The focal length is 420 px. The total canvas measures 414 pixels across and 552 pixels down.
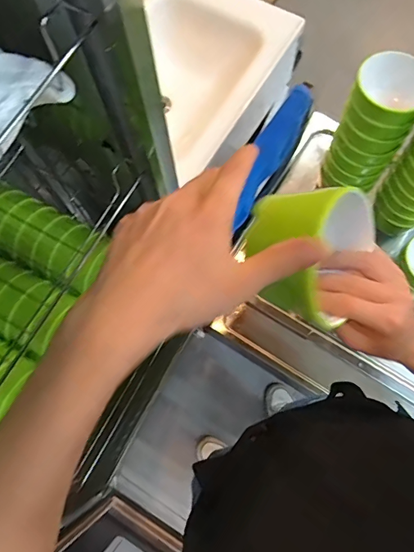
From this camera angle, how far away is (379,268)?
1.166 feet

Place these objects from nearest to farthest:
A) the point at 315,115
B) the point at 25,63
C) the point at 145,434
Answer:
1. the point at 25,63
2. the point at 315,115
3. the point at 145,434

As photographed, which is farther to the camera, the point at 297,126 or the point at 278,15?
the point at 278,15

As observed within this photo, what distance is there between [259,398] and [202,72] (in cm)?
101.2

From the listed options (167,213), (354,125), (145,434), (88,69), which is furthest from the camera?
(145,434)

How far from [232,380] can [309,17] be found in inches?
68.98

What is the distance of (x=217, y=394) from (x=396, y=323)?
1153mm

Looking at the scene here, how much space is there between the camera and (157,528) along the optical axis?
3.753ft

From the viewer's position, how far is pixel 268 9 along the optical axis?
3.095ft

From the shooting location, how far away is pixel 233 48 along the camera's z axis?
994 millimetres

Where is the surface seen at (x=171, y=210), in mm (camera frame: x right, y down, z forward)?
(-21, -40, 259)

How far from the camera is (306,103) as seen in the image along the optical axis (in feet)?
2.432

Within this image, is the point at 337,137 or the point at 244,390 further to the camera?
the point at 244,390

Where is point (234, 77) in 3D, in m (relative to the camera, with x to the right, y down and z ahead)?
(0.067, -0.478, 0.990)

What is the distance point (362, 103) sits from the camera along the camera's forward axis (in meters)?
0.566

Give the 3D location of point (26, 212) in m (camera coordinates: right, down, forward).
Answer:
(-0.288, -0.104, 0.693)

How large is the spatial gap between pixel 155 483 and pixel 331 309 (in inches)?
46.62

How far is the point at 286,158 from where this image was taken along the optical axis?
0.797 metres

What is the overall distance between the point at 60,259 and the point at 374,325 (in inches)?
19.67

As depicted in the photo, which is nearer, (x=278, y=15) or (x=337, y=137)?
(x=337, y=137)

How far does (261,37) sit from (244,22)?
0.060 metres

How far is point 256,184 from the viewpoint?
0.780 meters

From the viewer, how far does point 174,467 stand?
136.2cm
